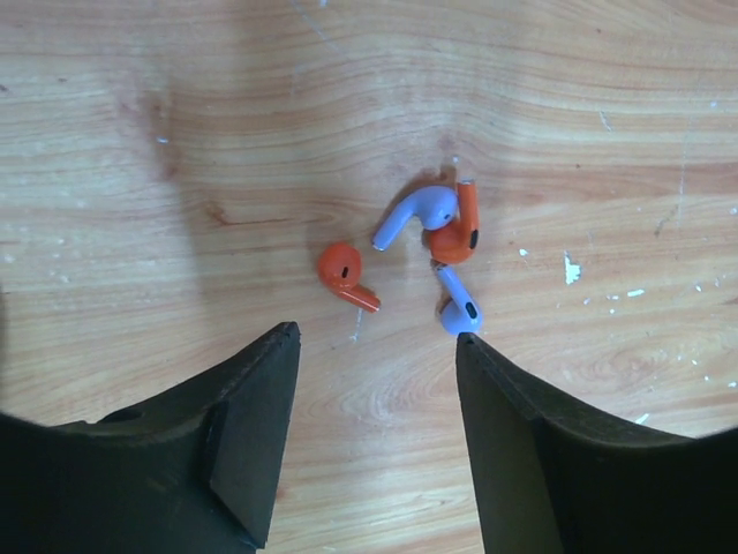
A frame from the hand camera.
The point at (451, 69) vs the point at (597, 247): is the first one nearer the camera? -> Yes.
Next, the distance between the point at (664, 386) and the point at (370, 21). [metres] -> Around 0.247 metres.
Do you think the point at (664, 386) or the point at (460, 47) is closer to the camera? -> The point at (460, 47).
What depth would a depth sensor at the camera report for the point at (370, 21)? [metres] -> Around 0.127 metres.
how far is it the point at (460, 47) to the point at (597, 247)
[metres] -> Around 0.104 metres.
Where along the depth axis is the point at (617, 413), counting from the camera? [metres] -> Around 0.255 metres.
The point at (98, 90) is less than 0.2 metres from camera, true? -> Yes.
